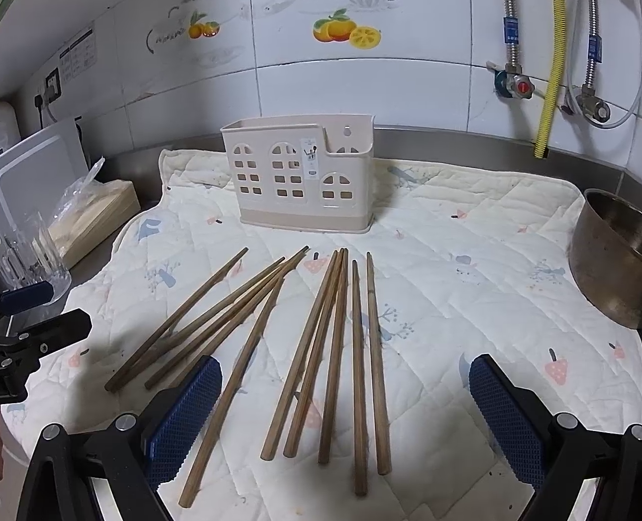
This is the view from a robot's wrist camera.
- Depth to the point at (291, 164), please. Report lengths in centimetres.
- Looks like 35.6 centimetres.
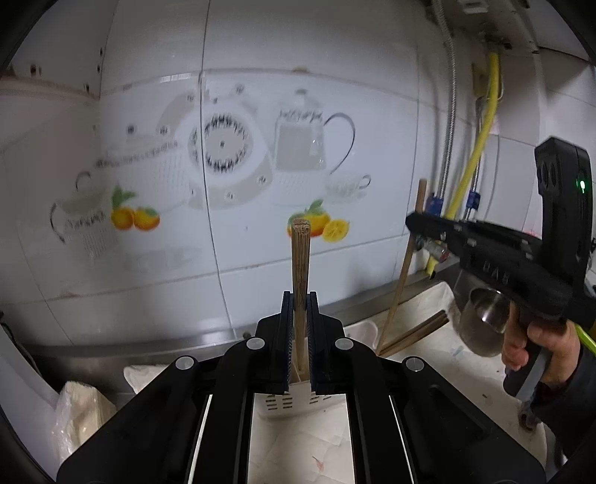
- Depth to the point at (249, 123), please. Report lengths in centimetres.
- Looks like 22.9 centimetres.
